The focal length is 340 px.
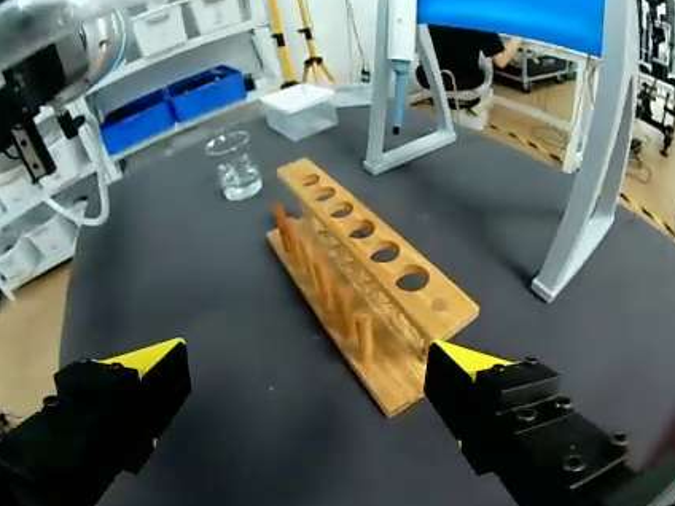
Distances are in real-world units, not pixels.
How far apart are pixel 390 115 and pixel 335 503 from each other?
1.989 feet

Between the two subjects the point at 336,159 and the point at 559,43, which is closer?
the point at 559,43

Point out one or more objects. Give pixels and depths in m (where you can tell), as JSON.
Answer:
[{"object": "glass beaker", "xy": [236, 163]}, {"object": "rack", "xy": [366, 261], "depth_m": 0.223}]

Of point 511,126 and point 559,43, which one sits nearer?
point 559,43

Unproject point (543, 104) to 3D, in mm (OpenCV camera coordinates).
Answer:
(1886, -1272, 2382)

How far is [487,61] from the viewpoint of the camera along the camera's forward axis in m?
1.466

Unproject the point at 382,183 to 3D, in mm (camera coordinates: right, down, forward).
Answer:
(61, -91, 436)

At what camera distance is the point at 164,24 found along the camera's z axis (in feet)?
3.911

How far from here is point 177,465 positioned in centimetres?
20.4

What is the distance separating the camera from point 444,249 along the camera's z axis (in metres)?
0.334

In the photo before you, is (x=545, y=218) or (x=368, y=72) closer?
(x=545, y=218)

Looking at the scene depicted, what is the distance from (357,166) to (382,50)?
0.177 meters

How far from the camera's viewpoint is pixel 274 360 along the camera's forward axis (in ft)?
0.892

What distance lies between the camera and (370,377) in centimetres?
23.5

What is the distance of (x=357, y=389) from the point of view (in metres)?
0.243

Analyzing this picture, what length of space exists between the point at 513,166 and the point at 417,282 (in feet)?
0.834

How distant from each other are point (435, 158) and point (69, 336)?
1.813ft

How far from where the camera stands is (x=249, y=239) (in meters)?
0.396
